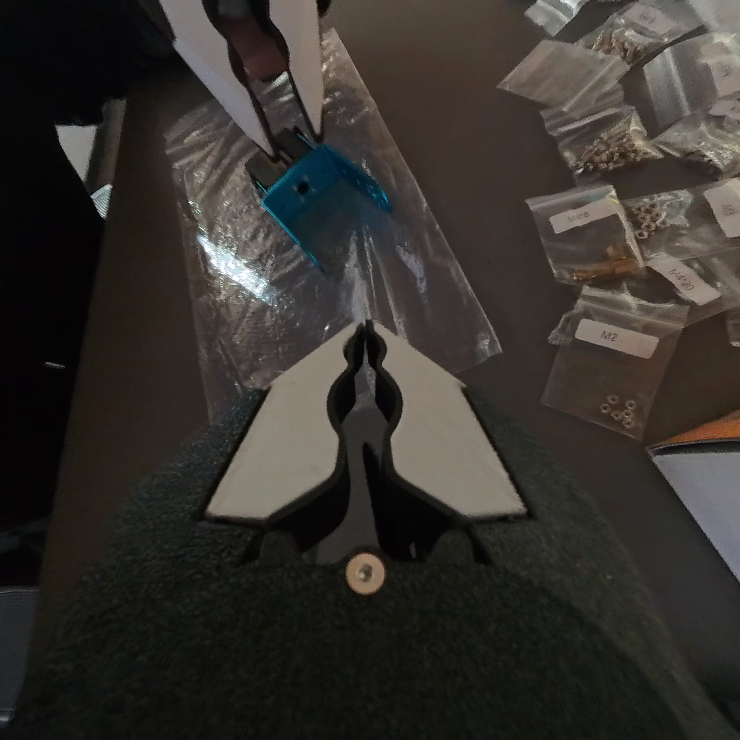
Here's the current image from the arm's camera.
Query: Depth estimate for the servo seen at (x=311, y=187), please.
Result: 22.4 centimetres
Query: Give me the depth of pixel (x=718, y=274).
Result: 14.8 centimetres
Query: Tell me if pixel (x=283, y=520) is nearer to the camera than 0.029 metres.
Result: No
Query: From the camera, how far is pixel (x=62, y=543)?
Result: 22.0 centimetres
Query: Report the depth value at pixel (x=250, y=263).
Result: 23.4 centimetres
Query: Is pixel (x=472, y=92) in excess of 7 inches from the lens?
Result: Yes
